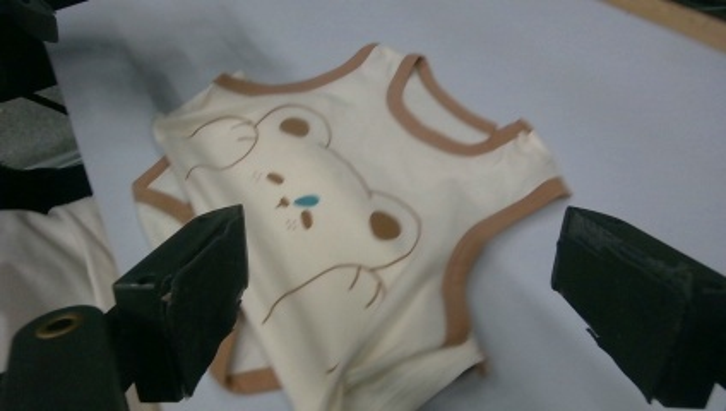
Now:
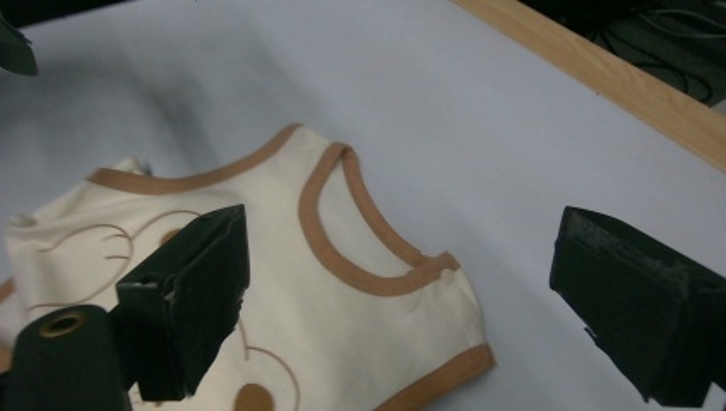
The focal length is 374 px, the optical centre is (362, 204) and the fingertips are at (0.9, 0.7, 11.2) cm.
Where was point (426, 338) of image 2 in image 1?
[512, 177]
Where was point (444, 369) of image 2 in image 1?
[532, 195]
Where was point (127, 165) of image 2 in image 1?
[240, 75]
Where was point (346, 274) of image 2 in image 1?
[437, 143]
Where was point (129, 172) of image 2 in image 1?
[242, 80]
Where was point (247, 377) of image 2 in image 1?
[374, 208]
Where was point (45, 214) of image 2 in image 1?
[184, 110]
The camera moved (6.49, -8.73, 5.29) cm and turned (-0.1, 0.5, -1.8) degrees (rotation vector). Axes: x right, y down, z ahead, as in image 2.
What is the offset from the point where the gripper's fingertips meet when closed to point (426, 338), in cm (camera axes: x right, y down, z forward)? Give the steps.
In image 1: (512, 177)
Lens distortion: small
Without the rotation = (512, 177) rotated by (0.1, -0.5, 1.8) degrees = (509, 181)
Parallax in y = 181 - 338 = -157 px
Pixels from centre = 181 - 204 = -23 px
Depth = (focal length * move down - pixels from centre * move ahead) / parallax = (374 * (-8.73) - (-23) * 5.29) / (-157) = (-3265.02 - (-121.67)) / (-157) = -3143.35 / (-157) = 20.0 cm
Right of the camera = (x - centre x) * depth / focal length = (426 - 362) * 20.0 / 374 = 3.4 cm
Down from the camera = (y - centre y) * depth / focal length = (338 - 204) * 20.0 / 374 = 7.2 cm
From the fingertips = (right, down, depth) - fingertips = (3.4, 7.2, 20.0) - (0.9, 0.7, 11.2) = (2.5, 6.5, 8.8) cm
Would the fingertips close on that exact spot? no
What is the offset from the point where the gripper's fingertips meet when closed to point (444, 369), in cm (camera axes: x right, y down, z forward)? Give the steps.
In image 1: (532, 195)
Lens distortion: small
Without the rotation = (532, 195) rotated by (0.1, -0.5, 1.8) degrees = (528, 200)
Parallax in y = 200 - 369 = -169 px
Pixels from centre = 200 - 204 = -4 px
Depth = (focal length * move down - pixels from centre * move ahead) / parallax = (374 * (-8.73) - (-4) * 5.29) / (-169) = (-3265.02 - (-21.16)) / (-169) = -3243.86 / (-169) = 19.2 cm
Right of the camera = (x - centre x) * depth / focal length = (444 - 362) * 19.2 / 374 = 4.2 cm
Down from the camera = (y - centre y) * depth / focal length = (369 - 204) * 19.2 / 374 = 8.5 cm
From the fingertips = (right, down, depth) - fingertips = (4.2, 8.5, 19.2) - (0.9, 0.7, 11.2) = (3.3, 7.8, 8.0) cm
Would the fingertips close on that exact spot? no
